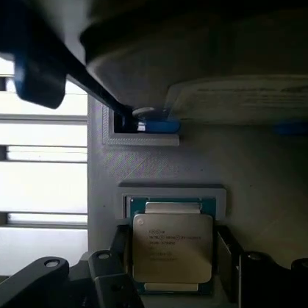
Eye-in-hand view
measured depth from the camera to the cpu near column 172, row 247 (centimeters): 14.0
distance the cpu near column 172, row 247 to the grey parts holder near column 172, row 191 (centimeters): 2.8
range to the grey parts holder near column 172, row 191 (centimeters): 15.0
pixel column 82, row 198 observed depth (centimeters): 16.6
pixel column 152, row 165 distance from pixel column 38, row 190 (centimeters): 6.8
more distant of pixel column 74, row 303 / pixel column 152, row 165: pixel column 152, row 165
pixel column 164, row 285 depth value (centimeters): 14.4
